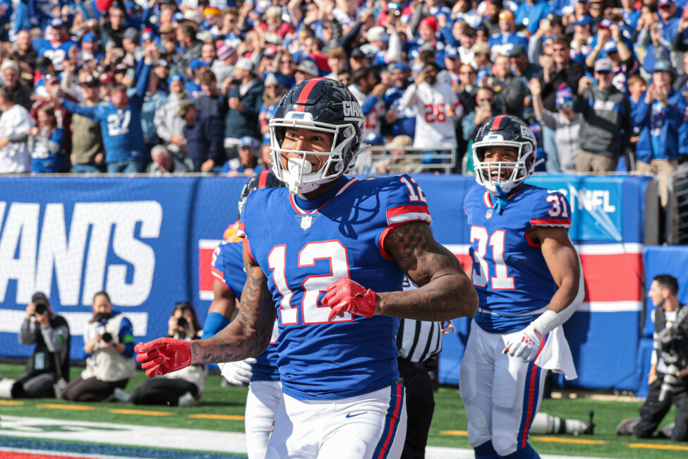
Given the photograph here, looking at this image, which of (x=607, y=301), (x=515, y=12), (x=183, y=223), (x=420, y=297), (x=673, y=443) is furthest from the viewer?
(x=515, y=12)

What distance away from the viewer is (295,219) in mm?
7050

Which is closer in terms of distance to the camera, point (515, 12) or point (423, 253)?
point (423, 253)

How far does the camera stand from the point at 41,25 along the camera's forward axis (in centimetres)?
3876

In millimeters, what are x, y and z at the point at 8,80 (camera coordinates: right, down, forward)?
(-4399, -1959, 28658)

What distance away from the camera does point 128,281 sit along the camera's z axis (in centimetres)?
2387

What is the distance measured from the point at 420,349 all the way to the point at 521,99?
40.5ft

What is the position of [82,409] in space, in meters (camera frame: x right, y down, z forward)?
(-2.30, 1.59, 19.21)

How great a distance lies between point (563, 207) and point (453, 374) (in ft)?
33.6

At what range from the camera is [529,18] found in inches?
1082

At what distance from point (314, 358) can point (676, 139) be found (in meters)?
15.4

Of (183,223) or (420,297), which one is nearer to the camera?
(420,297)

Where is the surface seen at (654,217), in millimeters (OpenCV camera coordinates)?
(2832, -106, 19930)

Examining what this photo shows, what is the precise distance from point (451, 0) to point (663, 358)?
1366 cm

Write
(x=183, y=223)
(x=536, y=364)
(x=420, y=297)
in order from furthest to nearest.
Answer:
(x=183, y=223) → (x=536, y=364) → (x=420, y=297)

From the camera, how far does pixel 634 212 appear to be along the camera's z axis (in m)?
19.6

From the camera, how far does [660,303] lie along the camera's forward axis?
56.5 ft

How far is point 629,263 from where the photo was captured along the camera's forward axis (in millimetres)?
19789

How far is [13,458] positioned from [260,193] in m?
7.13

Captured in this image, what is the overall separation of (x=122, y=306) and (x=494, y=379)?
1350cm

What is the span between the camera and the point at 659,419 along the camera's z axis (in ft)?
53.0

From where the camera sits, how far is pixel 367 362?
6.89m

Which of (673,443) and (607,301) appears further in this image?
(607,301)
